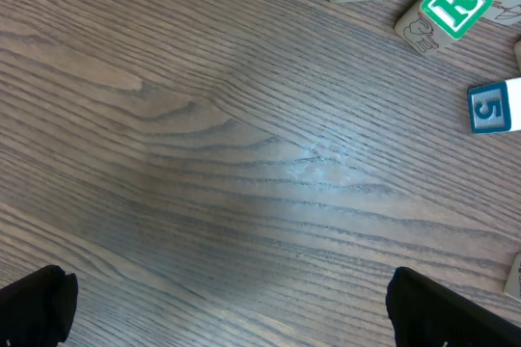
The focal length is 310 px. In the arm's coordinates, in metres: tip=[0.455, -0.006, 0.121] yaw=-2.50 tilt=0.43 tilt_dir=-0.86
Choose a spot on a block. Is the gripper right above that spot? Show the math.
Block: pixel (499, 99)
Going straight down, the gripper lands at: (224, 217)
Gap right in the image ≈ 0.161 m
Gap up in the image ≈ 0.077 m
Image right, in the arm's axes = (cos(yaw), sin(yaw)) = (cos(-2.50), sin(-2.50)) = (-0.801, -0.598)
Image up, in the arm's axes = (-sin(yaw), cos(yaw)) = (0.598, -0.801)
Move = gap right * image right + gap up * image up = 0.161 * (-0.801, -0.598) + 0.077 * (0.598, -0.801) = (-0.083, -0.158) m
Target = tip + move = (0.455, -0.006) + (-0.083, -0.158) = (0.372, -0.164) m
Length of the move = sqrt((-0.083)^2 + (-0.158)^2) = 0.178 m
Lined up (within 0.02 m)? 0.178 >= 0.02, so no
